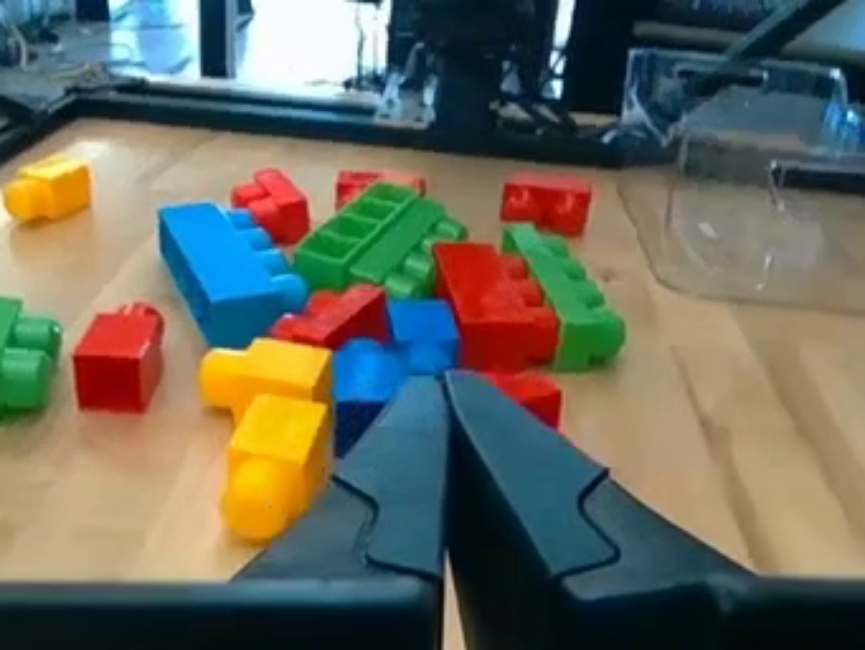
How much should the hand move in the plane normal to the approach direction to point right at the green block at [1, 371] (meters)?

0.171 to the left; 0.106 down

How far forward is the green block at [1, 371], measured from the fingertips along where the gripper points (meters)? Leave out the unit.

0.233

